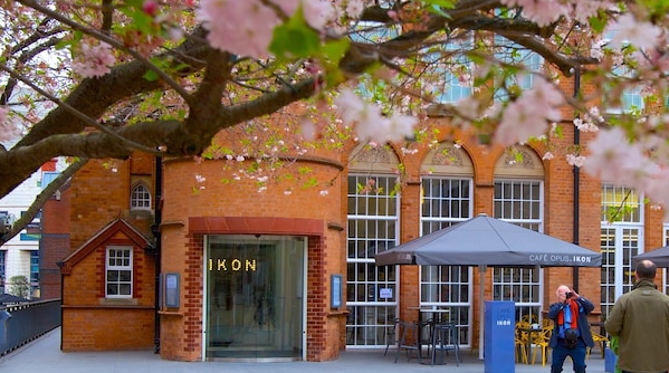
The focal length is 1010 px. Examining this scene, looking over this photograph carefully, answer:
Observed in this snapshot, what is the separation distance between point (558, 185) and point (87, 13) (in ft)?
54.4

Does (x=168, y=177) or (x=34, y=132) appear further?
(x=168, y=177)

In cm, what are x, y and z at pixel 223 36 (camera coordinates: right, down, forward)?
(-31, -42, 287)

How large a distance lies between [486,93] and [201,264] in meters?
16.0

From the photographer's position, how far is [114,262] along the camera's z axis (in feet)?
74.8

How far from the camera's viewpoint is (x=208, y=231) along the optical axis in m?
19.4

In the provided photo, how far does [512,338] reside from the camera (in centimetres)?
1787

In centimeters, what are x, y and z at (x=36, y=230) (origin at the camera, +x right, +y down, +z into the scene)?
(-2002, 300, 7014)

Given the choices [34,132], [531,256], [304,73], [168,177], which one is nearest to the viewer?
[34,132]

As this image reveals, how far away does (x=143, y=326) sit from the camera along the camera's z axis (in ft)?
75.3

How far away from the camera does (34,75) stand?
11282 mm

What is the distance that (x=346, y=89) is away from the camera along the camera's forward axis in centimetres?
361

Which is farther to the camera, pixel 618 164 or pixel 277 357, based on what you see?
pixel 277 357

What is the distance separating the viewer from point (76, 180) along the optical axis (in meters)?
23.5

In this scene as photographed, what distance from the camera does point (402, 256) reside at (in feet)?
59.1

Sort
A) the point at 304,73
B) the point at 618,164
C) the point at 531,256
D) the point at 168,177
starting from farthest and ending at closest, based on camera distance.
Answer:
the point at 168,177, the point at 531,256, the point at 304,73, the point at 618,164

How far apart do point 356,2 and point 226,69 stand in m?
1.52

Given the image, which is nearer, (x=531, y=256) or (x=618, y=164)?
(x=618, y=164)

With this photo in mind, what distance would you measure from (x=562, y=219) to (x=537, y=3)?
19.9 meters

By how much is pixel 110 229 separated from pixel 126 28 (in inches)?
718

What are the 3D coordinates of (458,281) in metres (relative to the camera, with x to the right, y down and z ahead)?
(2.84, 2.19, 22.97)

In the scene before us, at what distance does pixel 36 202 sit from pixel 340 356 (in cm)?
1126

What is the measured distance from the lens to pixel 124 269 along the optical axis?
901 inches
